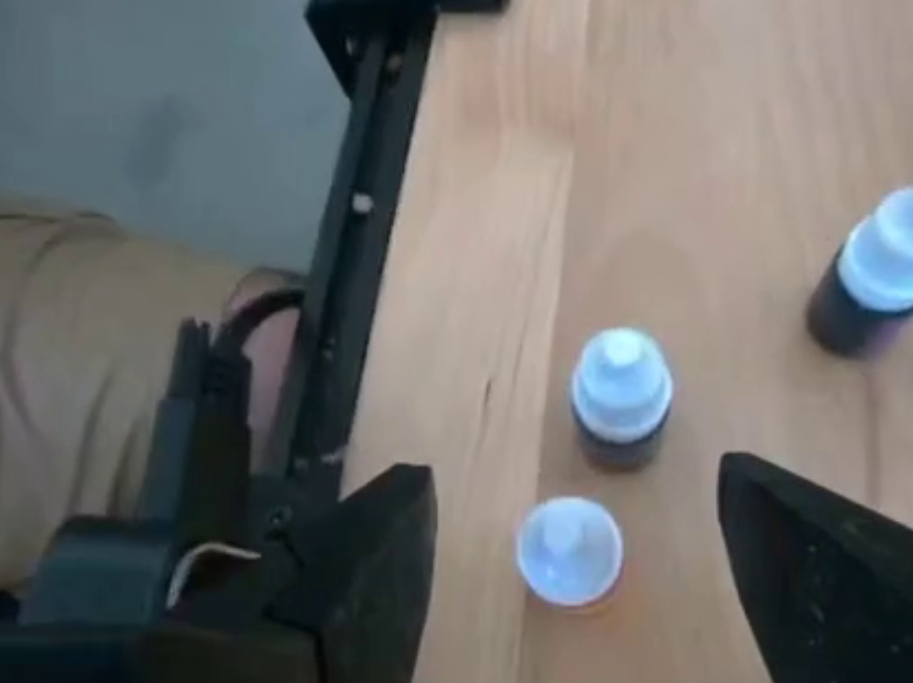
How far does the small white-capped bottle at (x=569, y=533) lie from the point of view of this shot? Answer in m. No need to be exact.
about 0.11 m

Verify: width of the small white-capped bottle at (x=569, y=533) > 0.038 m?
no

